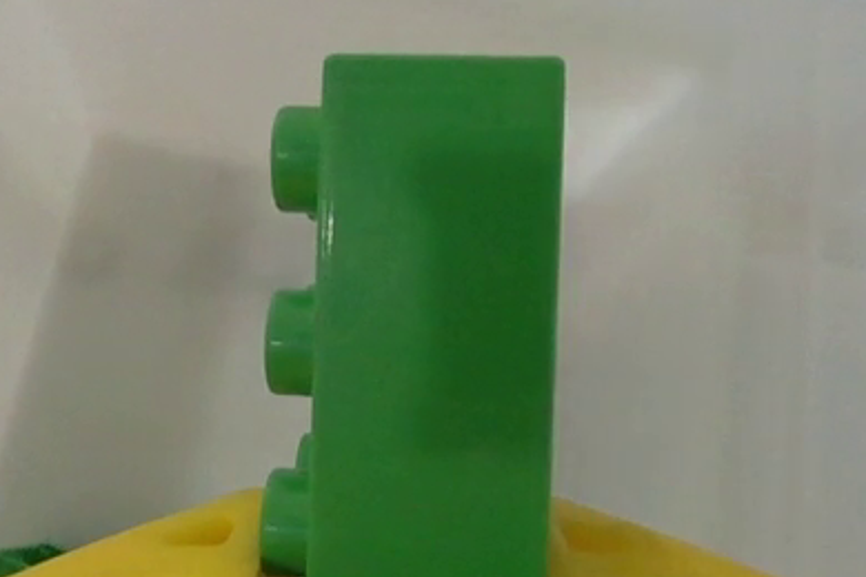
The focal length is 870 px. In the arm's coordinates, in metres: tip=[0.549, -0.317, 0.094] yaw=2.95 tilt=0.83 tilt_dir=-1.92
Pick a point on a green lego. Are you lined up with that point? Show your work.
Green lego: pixel (429, 409)
Spot straight below the gripper: (401, 539)
Offset right in the picture ≈ -0.003 m
Offset up in the picture ≈ 0.010 m
Picture right, in the arm's axes = (cos(yaw), sin(yaw)) = (cos(2.95), sin(2.95)) = (-0.982, 0.190)
Picture up, in the arm's axes = (-sin(yaw), cos(yaw)) = (-0.190, -0.982)
Move = offset right × picture right + offset up × picture up = -0.003 × (-0.982, 0.190) + 0.010 × (-0.190, -0.982) = (0.001, -0.010) m
New position = tip + move = (0.549, -0.317) + (0.001, -0.010) = (0.550, -0.327) m
Length of the move = √(0.001² + (-0.010)²) = 0.010 m
Lined up (within 0.02 m)? 0.010 < 0.02, so yes
